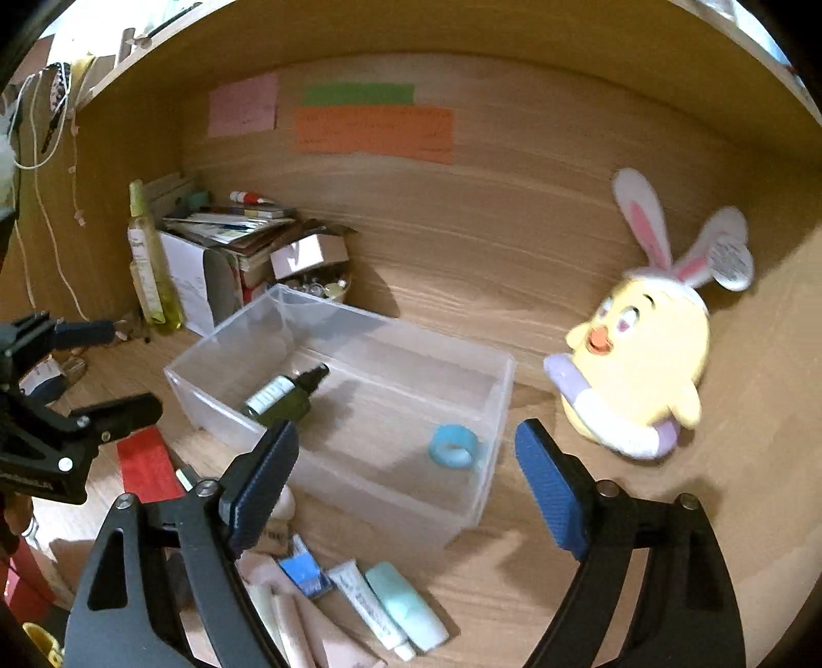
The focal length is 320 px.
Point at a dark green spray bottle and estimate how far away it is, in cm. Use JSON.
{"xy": [282, 395], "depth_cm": 25.0}
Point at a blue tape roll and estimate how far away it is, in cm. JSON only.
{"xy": [451, 447], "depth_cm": 24.4}
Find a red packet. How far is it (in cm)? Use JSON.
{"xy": [147, 463], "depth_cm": 19.3}
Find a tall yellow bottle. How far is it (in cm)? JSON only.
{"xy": [147, 267], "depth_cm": 29.7}
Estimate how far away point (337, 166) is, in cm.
34.2
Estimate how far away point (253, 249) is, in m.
0.330
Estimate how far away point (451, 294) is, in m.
0.391
